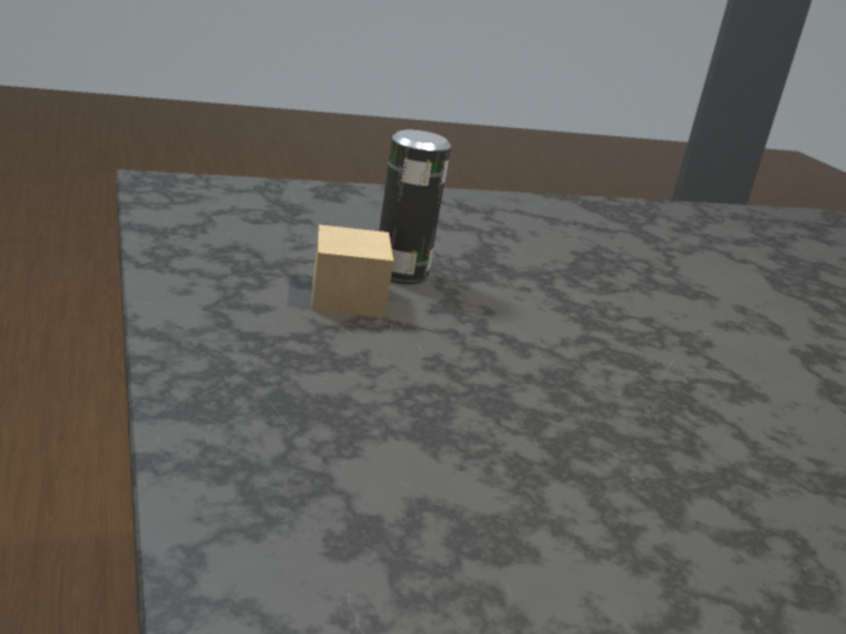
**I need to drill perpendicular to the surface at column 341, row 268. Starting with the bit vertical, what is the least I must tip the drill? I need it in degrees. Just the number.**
90

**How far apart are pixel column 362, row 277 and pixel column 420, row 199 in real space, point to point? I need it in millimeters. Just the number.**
102

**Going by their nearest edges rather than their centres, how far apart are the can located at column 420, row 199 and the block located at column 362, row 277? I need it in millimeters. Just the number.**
14

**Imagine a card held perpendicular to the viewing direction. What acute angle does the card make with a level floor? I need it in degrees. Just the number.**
65

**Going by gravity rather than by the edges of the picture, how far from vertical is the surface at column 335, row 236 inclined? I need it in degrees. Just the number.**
90

